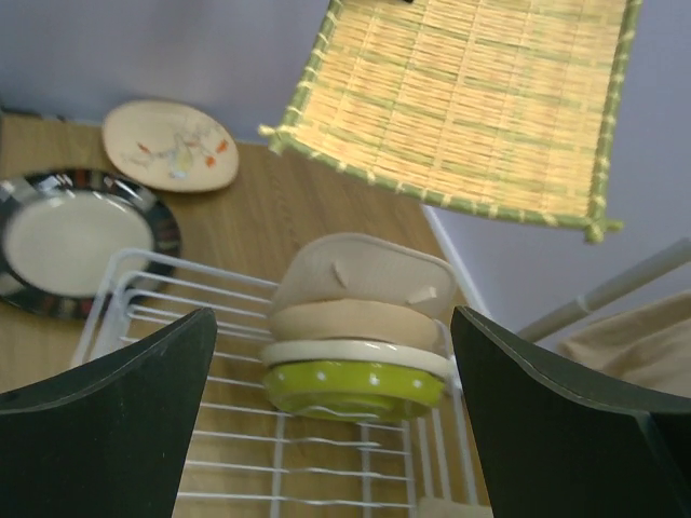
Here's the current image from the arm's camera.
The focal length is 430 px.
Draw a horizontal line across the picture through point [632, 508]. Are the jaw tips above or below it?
The jaw tips appear above point [632, 508] in the picture.

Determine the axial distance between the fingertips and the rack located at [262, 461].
5.4 cm more.

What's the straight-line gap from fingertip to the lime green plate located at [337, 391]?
The lime green plate located at [337, 391] is 25.5 cm away.

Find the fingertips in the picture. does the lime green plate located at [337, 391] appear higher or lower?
In the picture, the lime green plate located at [337, 391] appears lower than the fingertips.

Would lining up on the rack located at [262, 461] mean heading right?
no

